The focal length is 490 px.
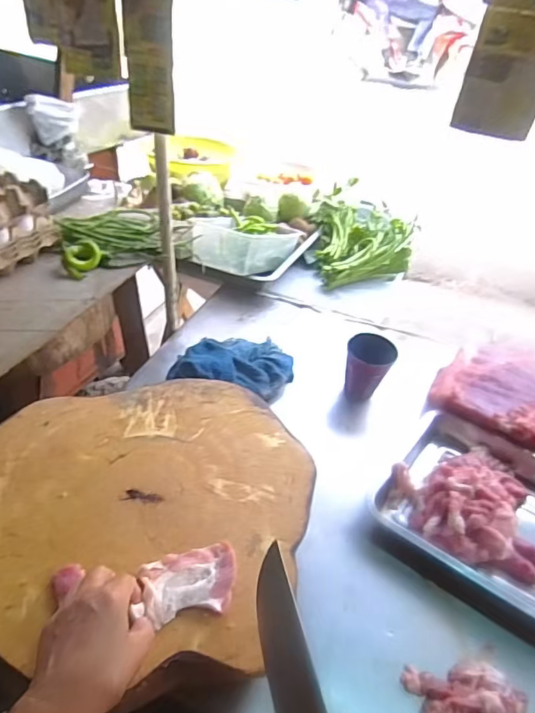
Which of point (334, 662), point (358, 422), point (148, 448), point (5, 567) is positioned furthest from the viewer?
point (358, 422)

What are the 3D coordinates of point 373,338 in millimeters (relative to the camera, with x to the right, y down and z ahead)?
(172, -16, 804)

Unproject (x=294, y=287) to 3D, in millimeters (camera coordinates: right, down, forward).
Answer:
(60, -132, 1100)

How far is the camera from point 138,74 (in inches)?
27.22

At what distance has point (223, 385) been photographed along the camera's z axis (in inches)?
27.43

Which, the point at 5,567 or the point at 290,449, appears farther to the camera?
the point at 290,449

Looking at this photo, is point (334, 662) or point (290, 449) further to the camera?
point (290, 449)

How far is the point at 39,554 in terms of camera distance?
456 mm

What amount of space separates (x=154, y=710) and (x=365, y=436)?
53.6 centimetres

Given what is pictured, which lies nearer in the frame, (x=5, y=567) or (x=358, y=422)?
(x=5, y=567)

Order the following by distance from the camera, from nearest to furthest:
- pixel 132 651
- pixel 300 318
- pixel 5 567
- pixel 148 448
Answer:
pixel 132 651 < pixel 5 567 < pixel 148 448 < pixel 300 318

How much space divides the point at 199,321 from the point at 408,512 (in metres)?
0.530

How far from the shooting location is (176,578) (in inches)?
17.57

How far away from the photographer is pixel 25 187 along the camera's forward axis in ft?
2.497

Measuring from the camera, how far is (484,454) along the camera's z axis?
0.720 metres

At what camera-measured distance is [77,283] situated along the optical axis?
774mm

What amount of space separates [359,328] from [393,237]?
0.916 ft

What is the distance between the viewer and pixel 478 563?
1.962 ft

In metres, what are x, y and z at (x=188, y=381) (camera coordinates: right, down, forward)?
(-0.112, 0.046, 0.688)

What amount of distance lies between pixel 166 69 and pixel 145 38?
1.55 inches

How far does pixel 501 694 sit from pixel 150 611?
37.3 centimetres

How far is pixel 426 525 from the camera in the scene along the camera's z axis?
0.620m

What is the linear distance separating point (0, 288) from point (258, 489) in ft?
1.627
